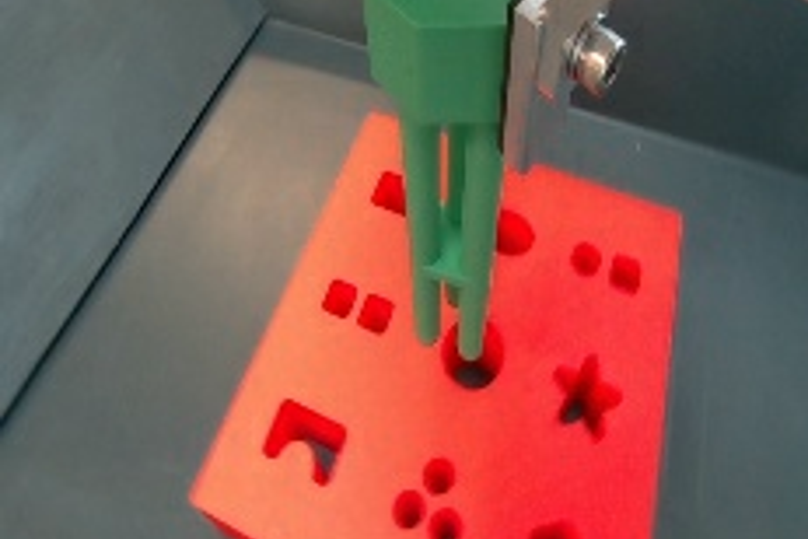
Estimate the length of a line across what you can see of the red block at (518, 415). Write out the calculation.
Real size ~ 22.7 cm
Edges: (268, 332), (659, 462)
Size in the image = sqrt((659 - 268)**2 + (462 - 332)**2) = 412 px
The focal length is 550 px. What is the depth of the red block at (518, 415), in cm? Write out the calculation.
Depth = focal length * real size / size in the image = 550 * 22.7 / 412 = 30.3 cm
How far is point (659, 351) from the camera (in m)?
0.314
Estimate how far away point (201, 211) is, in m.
0.433
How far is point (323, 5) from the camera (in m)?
0.513
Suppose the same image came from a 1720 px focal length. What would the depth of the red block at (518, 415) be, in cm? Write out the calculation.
Depth = focal length * real size / size in the image = 1720 * 22.7 / 412 = 94.8 cm
